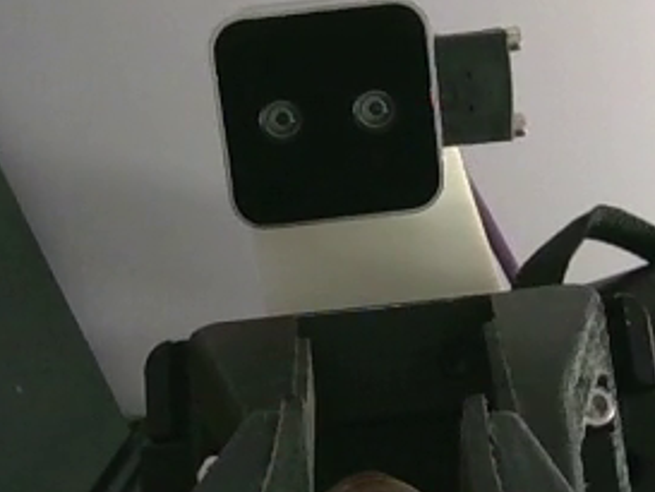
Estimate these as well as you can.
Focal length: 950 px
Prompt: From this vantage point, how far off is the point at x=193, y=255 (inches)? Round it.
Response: Around 31 inches.

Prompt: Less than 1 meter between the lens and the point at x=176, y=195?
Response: yes

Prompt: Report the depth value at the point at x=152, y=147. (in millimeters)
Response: 767 millimeters.

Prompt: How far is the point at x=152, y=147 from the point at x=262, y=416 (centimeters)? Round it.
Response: I'd say 70 centimeters.

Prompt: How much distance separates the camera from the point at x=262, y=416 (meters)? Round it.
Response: I'd say 0.09 meters.

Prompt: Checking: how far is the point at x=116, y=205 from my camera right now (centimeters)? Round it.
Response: 78 centimeters from the camera.

